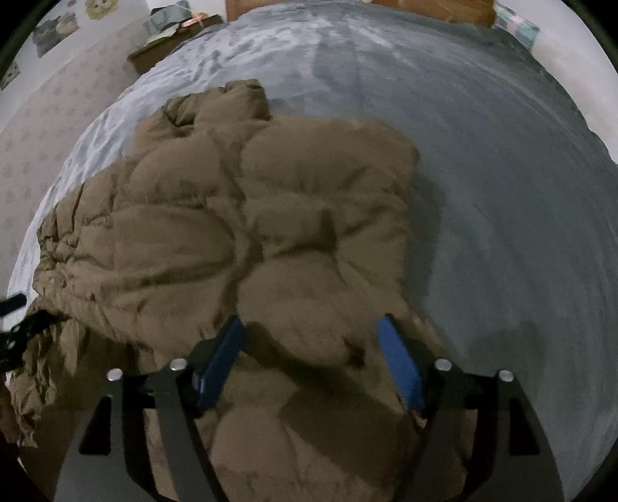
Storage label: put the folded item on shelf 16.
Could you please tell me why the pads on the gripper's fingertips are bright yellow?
They're blue, not yellow.

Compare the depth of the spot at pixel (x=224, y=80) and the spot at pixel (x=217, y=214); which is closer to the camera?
The spot at pixel (x=217, y=214)

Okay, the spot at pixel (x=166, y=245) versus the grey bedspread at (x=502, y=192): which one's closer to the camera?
The spot at pixel (x=166, y=245)

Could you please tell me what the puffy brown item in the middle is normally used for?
Keeping someone warm

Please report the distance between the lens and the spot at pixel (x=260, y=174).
15.3 centimeters

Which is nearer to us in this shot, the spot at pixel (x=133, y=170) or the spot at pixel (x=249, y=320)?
The spot at pixel (x=249, y=320)

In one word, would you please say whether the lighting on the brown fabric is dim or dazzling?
Dim

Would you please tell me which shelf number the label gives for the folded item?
The label says the folded item goes on shelf 16.

